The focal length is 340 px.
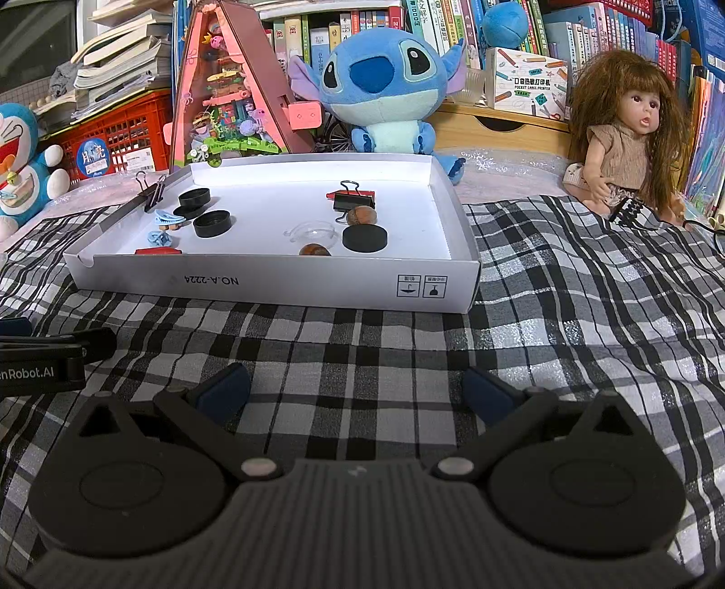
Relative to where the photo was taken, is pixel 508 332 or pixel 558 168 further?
pixel 558 168

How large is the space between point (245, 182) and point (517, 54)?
0.40 m

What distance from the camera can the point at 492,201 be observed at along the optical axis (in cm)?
31.5

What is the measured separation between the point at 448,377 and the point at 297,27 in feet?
1.59

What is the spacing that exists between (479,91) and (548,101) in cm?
10.6

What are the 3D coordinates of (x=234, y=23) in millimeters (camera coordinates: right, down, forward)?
(-137, -291, 266)

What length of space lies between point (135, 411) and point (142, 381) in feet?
0.31

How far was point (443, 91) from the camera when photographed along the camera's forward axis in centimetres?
31.4

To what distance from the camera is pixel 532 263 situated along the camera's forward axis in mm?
205

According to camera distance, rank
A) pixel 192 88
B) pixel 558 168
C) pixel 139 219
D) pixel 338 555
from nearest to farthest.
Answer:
pixel 338 555
pixel 139 219
pixel 192 88
pixel 558 168

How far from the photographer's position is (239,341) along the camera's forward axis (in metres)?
0.17

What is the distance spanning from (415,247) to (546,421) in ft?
0.60

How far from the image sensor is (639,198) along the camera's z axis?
31.1 cm

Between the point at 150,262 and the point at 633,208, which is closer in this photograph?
the point at 150,262

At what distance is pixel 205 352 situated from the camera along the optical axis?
0.520 ft

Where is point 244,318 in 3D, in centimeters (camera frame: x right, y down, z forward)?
(-6.3, 1.6, 17.8)

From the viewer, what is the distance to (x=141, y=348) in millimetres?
160

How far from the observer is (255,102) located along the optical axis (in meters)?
0.32

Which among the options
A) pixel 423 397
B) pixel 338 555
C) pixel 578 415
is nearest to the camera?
pixel 338 555

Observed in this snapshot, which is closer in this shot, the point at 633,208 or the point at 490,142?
the point at 633,208

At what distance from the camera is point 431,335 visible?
0.17 meters

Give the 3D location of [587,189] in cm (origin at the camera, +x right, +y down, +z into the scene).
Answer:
(27.2, -11.9, 32.3)

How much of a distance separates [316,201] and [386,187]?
0.07 meters
